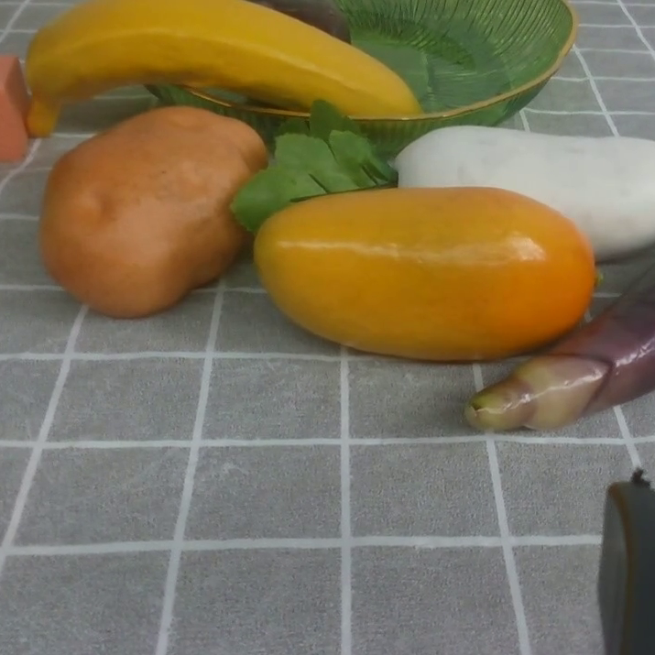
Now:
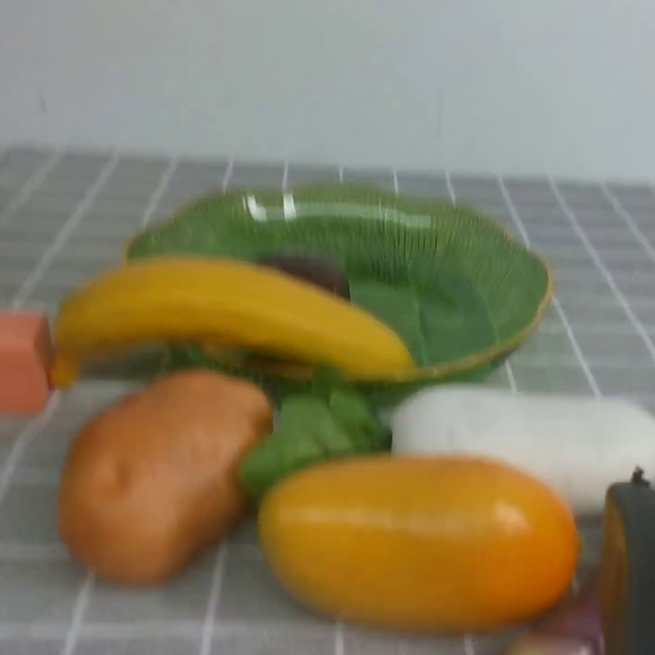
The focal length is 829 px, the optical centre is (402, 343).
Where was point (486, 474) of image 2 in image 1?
[500, 200]
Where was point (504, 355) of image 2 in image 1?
[519, 103]
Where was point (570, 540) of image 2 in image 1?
[587, 272]
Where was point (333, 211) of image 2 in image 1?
out of view
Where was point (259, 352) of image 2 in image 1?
[249, 95]
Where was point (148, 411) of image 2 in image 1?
[130, 139]
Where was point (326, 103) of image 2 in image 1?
out of view
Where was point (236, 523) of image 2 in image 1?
[233, 260]
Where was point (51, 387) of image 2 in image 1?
[31, 135]
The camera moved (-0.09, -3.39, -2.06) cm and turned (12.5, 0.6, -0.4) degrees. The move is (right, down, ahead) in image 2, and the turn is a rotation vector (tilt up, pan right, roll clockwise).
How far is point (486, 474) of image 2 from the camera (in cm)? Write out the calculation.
Same point in image 1: (500, 200)
Lens distortion: small
With the camera's turn undone = (500, 200) rotated by (-12.5, -0.6, 0.4) degrees = (490, 383)
Disparity in y = 383 - 474 = -91 px
Pixels from centre = 383 - 343 = 40 px
Depth = (focal length * move down - pixels from centre * move ahead) / disparity = (829 * (-3.39) - 40 * (-2.06)) / (-91) = (-2810.31 - (-82.4)) / (-91) = -2727.91 / (-91) = 30.0 cm
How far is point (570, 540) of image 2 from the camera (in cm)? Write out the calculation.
Same point in image 1: (587, 272)
Lens distortion: small
With the camera's turn undone = (587, 272) rotated by (-12.5, -0.6, 0.4) degrees = (579, 455)
Disparity in y = 455 - 540 = -85 px
Pixels from centre = 455 - 343 = 112 px
Depth = (focal length * move down - pixels from centre * move ahead) / disparity = (829 * (-3.39) - 112 * (-2.06)) / (-85) = (-2810.31 - (-230.72)) / (-85) = -2579.59 / (-85) = 30.3 cm
